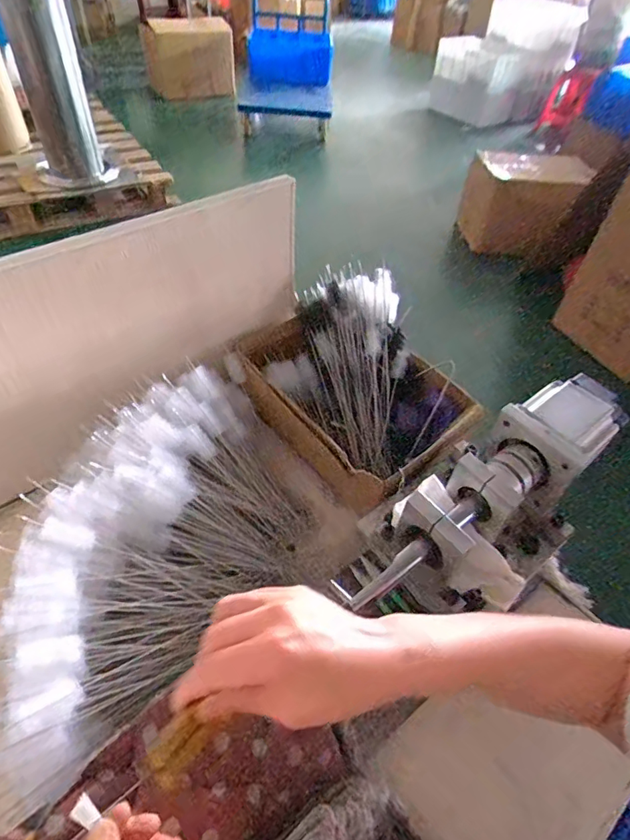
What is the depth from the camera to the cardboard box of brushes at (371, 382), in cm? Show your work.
Edges: (298, 304), (417, 477)
True span across the view ≈ 27.0 cm
Span in the image = √((417 − 298)² + (477 − 304)²) = 210 px
Focal length ≈ 480 px
Distance from the camera = focal length × true span ÷ span in the image = 480 × 27.0 ÷ 210 = 61.7 cm
